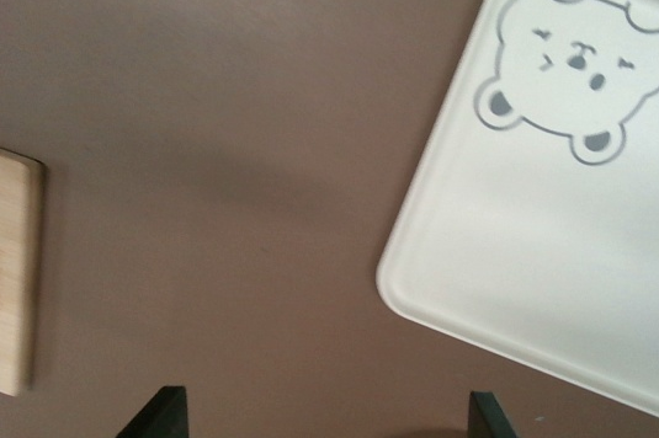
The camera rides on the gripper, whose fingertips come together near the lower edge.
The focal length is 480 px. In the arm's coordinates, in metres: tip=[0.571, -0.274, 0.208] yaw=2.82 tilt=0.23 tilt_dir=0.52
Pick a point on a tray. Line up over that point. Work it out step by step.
Tray: at (569, 238)
Going straight down, the gripper lands at: (387, 246)
Offset right in the picture ≈ 0.133 m
Offset up in the picture ≈ 0.010 m
Picture right, in the arm's axes = (cos(yaw), sin(yaw)) = (cos(2.82), sin(2.82)) = (-0.949, 0.316)
Picture up, in the arm's axes = (-sin(yaw), cos(yaw)) = (-0.316, -0.949)
Move = offset right × picture right + offset up × picture up = 0.133 × (-0.949, 0.316) + 0.010 × (-0.316, -0.949) = (-0.129, 0.033) m
New position = tip + move = (0.571, -0.274) + (-0.129, 0.033) = (0.442, -0.241) m
Distance to move = √((-0.129)² + 0.033²) = 0.133 m
Lined up before moving (within 0.02 m)? 0.133 ≥ 0.02, so no
